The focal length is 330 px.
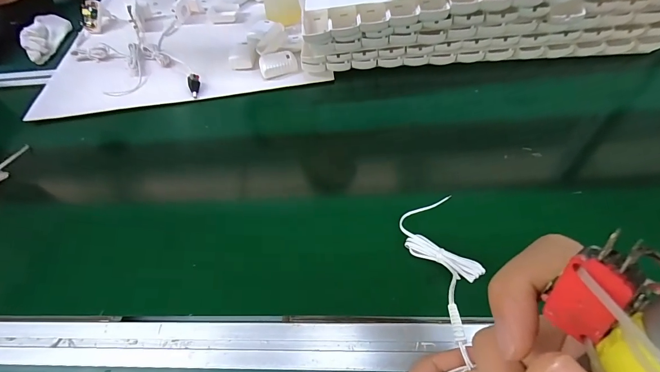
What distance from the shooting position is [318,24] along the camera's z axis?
476mm

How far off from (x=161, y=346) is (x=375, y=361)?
21.1 centimetres

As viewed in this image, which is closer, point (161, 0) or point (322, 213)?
point (161, 0)

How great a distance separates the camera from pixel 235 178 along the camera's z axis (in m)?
0.977

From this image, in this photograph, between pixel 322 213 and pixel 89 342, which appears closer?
pixel 89 342

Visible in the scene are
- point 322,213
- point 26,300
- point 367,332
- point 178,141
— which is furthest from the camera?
point 322,213

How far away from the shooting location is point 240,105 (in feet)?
2.980

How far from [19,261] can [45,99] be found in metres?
0.325

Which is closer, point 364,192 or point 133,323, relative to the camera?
point 133,323

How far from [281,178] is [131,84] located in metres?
0.511

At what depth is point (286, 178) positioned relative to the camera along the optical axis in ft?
3.360

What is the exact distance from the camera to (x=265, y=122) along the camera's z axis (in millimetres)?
946

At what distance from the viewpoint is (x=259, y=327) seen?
0.325 meters

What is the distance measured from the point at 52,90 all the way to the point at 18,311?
0.457m

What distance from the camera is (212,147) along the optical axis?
928 mm

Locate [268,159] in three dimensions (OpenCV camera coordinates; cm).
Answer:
(-18.3, -8.0, 99.2)

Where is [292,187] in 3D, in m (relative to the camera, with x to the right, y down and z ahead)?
(-0.117, 0.004, 1.035)

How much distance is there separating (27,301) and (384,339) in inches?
30.39

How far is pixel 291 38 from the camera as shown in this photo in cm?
57.2

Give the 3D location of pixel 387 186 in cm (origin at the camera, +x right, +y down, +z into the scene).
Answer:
(18.4, 0.1, 106.6)

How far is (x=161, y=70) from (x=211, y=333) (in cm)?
47.7

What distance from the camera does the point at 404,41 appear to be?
0.486m

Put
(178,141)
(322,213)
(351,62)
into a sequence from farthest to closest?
(322,213) > (178,141) > (351,62)
